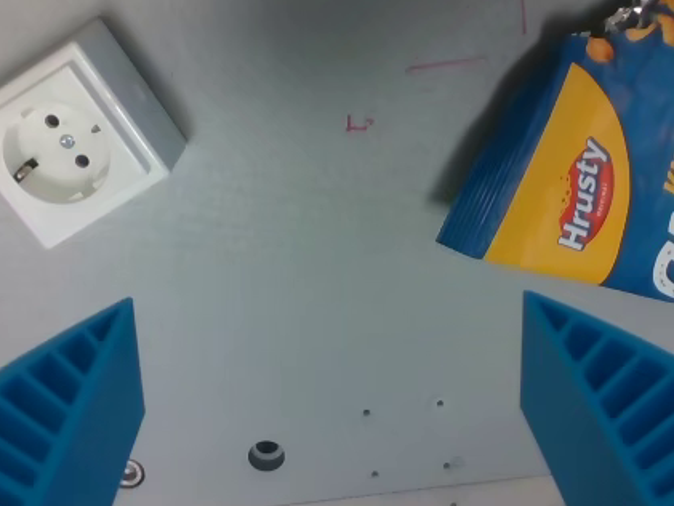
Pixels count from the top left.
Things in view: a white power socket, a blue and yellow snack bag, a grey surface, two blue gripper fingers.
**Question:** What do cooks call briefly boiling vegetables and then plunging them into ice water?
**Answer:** Blanching

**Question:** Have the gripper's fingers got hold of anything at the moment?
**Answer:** No, the fingers are apart with nothing held between them.

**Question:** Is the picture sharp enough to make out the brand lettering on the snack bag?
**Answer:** Yes, it's a little soft, but the lettering can still be read.

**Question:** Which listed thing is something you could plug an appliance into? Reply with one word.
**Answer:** Socket

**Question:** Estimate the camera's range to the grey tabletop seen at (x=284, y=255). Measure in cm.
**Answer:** 59.5

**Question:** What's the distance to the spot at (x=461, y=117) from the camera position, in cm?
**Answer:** 55.7

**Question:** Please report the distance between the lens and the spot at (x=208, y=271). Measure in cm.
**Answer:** 59.9

